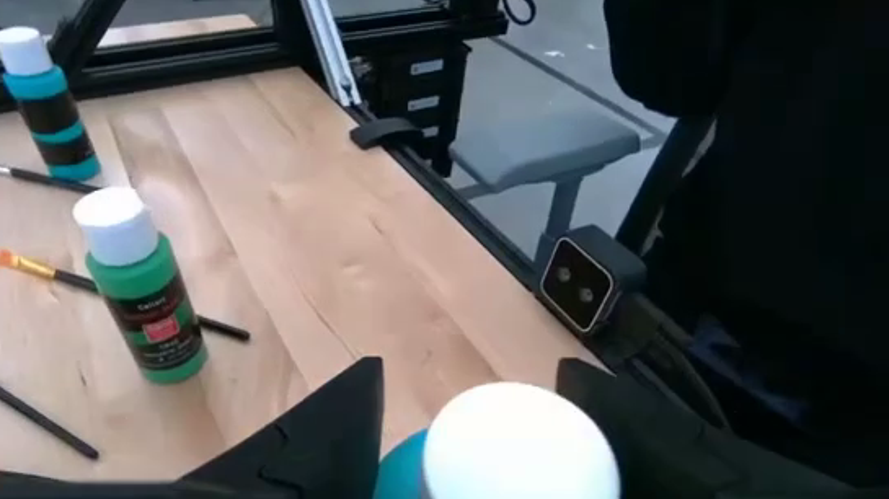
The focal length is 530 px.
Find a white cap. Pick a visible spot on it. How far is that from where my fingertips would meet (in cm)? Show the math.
Where the fingertips would meet: at (474, 385), depth ≈ 11.0 cm
White cap: at (519, 470), depth ≈ 6.8 cm
Forward = object depth - fingertip depth = 6.8 - 11.0 = -4.2 cm
Right of the fingertips ≈ 0.2 cm
Down from the fingertips ≈ 0.4 cm
Total distance = sqrt(forward^2 + right^2 + down^2) = sqrt((-4.2)^2 + 0.2^2 + 0.4^2) = 4.2 cm
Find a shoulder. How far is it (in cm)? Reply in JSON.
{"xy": [390, 483], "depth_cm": 9.6}
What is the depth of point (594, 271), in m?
0.278
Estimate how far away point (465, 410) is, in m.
0.073
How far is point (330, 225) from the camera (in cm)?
37.0
